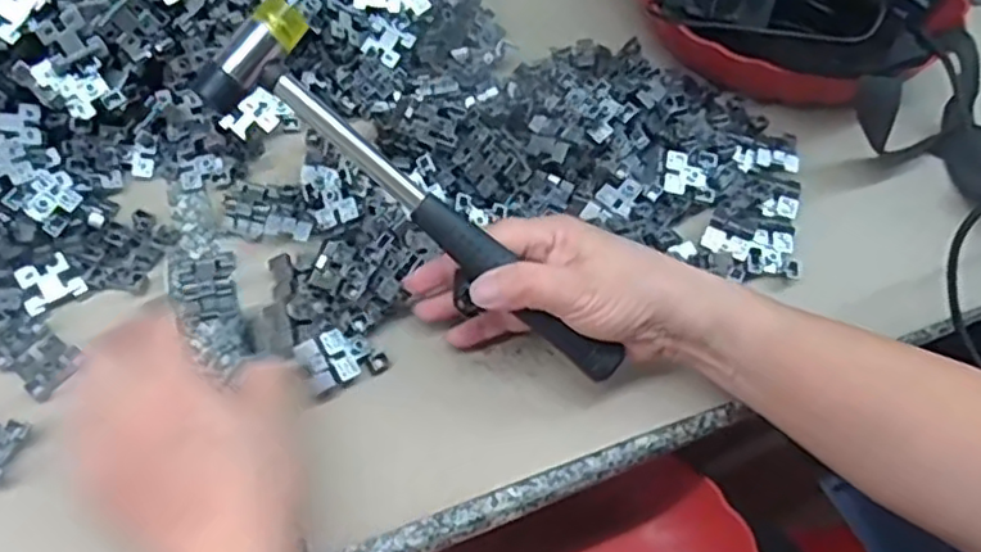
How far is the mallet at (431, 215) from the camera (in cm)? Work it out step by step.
Edges: (244, 23), (606, 381)
Physical size ≈ 25.2 cm
Size in pixels = √((606 - 244)² + (381 - 23)²) = 509 px
Focal length ≈ 770 px
Distance from the camera = focal length × physical size / size in pixels = 770 × 25.2 / 509 = 38.1 cm
